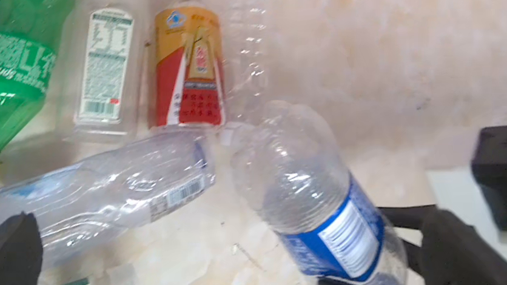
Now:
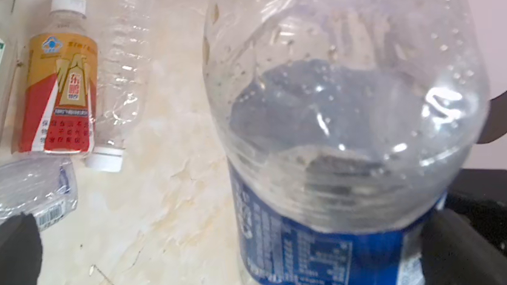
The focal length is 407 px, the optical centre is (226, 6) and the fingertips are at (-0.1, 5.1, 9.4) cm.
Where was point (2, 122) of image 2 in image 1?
[138, 100]
